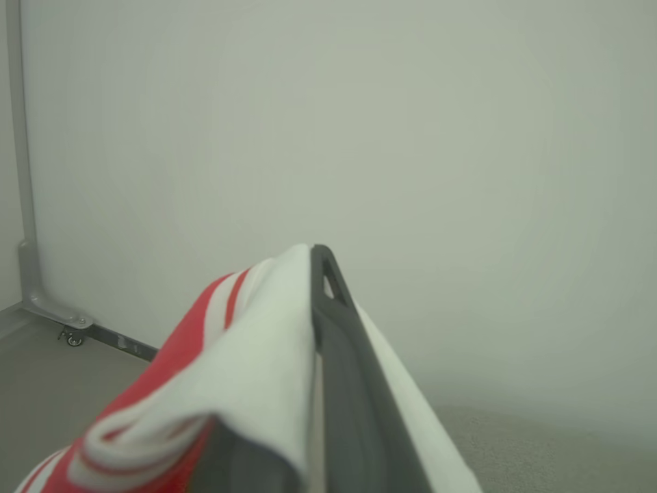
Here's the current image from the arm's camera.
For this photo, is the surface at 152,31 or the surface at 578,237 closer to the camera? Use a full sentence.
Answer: In the comparison between the surface at 152,31 and the surface at 578,237, the closer to the camera is the surface at 578,237.
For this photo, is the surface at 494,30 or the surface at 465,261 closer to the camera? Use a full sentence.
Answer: In the comparison between the surface at 494,30 and the surface at 465,261, the closer to the camera is the surface at 494,30.
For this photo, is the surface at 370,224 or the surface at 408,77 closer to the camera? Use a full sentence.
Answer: In the comparison between the surface at 370,224 and the surface at 408,77, the closer to the camera is the surface at 408,77.
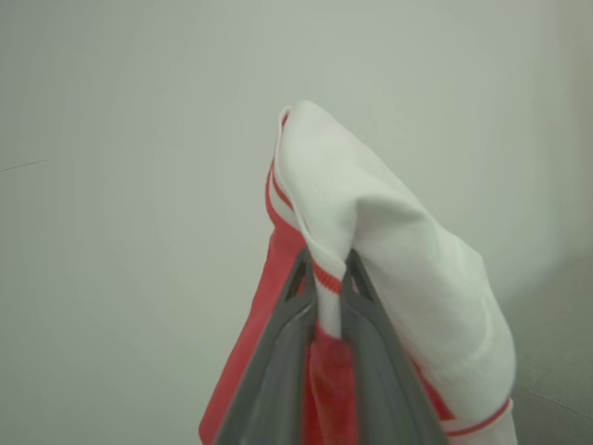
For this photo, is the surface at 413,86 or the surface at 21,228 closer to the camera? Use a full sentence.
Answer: In the comparison between the surface at 413,86 and the surface at 21,228, the closer to the camera is the surface at 21,228.
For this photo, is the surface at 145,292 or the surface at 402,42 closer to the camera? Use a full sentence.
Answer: In the comparison between the surface at 145,292 and the surface at 402,42, the closer to the camera is the surface at 145,292.
